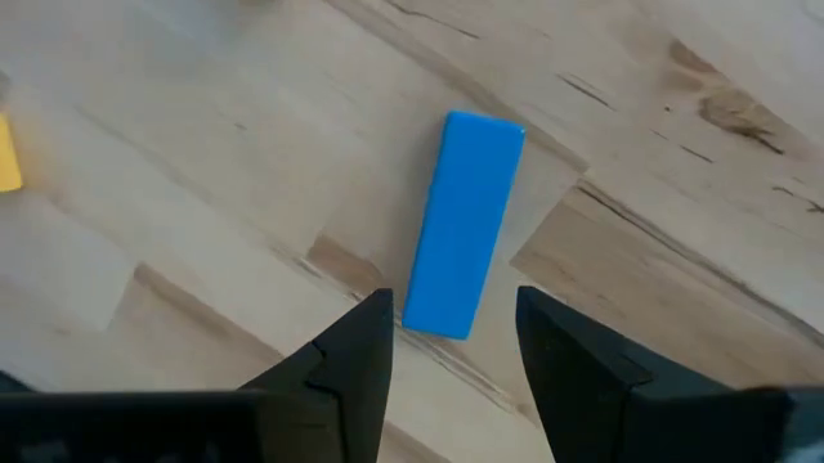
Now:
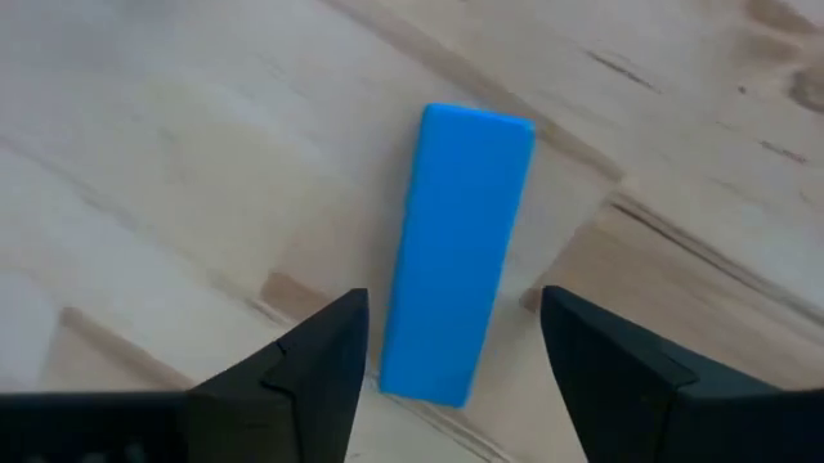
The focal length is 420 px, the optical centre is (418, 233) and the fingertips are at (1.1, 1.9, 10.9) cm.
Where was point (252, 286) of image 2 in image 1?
[301, 249]
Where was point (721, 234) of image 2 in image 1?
[658, 214]
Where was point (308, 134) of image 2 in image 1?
[351, 130]
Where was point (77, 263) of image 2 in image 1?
[154, 226]
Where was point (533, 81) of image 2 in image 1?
[521, 95]
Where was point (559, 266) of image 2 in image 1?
[541, 235]
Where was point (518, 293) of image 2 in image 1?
[509, 255]
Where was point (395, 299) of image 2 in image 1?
[418, 263]
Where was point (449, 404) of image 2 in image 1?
[454, 337]
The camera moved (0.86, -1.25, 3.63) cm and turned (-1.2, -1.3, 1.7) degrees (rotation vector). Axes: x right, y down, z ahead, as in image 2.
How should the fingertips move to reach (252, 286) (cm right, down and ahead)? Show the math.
Same point in image 1: (301, 249)
Lens distortion: small
Corrected for the turn = (301, 249) rotated by (1.2, 1.3, -1.7) degrees = (312, 243)
Parallax in x = 312 − 252 = 60 px
Pixels from centre = 312 − 418 = -106 px
Depth = (focal length × move right − pixels from centre × move ahead) / parallax = (420 × 0.86 − (-106) × 3.63) / 60 = (361.2 − (-384.78)) / 60 = 745.98 / 60 = 12.4 cm
Right of the camera = (x − centre x) × depth / focal length = (252 − 418) × 12.4 / 420 = -4.9 cm
Down from the camera = (y − centre y) × depth / focal length = (286 − 233) × 12.4 / 420 = 1.6 cm
From the fingertips = (right, down, depth) − fingertips = (-4.9, 1.6, 12.4) − (1.1, 1.9, 10.9) = (-6.0, -0.3, 1.5) cm
Between the fingers? no
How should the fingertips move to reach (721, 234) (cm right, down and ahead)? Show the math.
Same point in image 1: (658, 214)
Lens distortion: small
Corrected for the turn = (658, 214) rotated by (1.2, 1.3, -1.7) degrees = (670, 197)
Parallax in x = 670 − 721 = -51 px
Pixels from centre = 670 − 418 = 252 px
Depth = (focal length × move right − pixels from centre × move ahead) / parallax = (420 × 0.86 − 252 × 3.63) / (-51) = (361.2 − 914.76) / (-51) = -553.56 / (-51) = 10.9 cm
Right of the camera = (x − centre x) × depth / focal length = (721 − 418) × 10.9 / 420 = 7.9 cm
Down from the camera = (y − centre y) × depth / focal length = (234 − 233) × 10.9 / 420 = 0.0 cm
From the fingertips = (right, down, depth) − fingertips = (7.9, 0.0, 10.9) − (1.1, 1.9, 10.9) = (6.8, -1.9, 0.0) cm
Between the fingers? no
